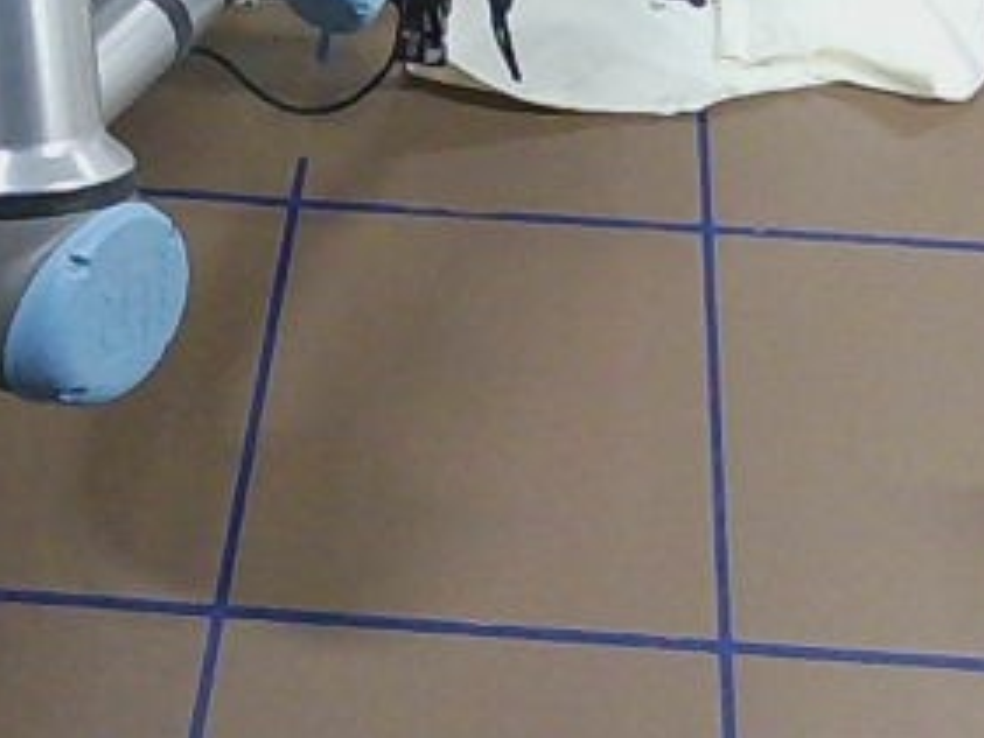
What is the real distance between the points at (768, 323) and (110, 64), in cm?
62.4
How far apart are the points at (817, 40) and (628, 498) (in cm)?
55.4
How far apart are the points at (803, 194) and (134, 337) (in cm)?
75.1
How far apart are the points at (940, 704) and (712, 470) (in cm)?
24.6
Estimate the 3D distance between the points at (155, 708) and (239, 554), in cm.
13.3
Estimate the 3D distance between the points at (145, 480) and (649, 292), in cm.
47.8
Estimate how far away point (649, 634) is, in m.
1.013
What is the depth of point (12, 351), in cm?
68.7
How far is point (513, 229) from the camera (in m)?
1.231
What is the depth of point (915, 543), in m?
1.057
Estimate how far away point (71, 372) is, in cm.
68.9
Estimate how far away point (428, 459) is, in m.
1.097
